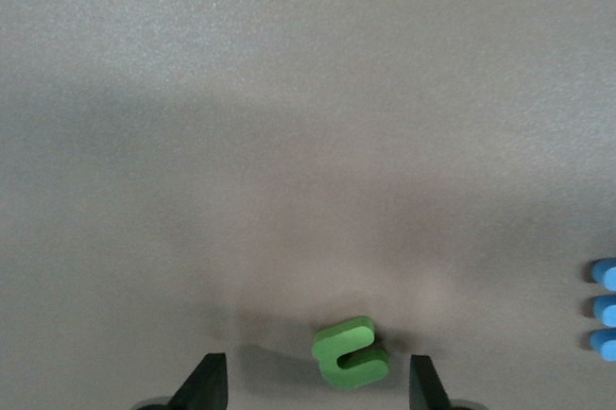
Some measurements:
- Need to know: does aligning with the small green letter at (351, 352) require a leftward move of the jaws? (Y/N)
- N.
